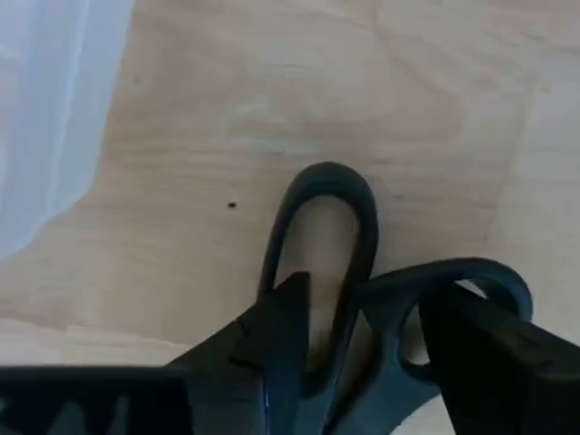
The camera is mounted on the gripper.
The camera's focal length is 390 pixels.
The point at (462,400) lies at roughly 8 cm from the camera.
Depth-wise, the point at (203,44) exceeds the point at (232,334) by 2 cm.
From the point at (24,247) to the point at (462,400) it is 11 cm.
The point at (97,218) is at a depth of 10 cm.
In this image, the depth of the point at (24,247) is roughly 11 cm.
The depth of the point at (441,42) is 9 cm.
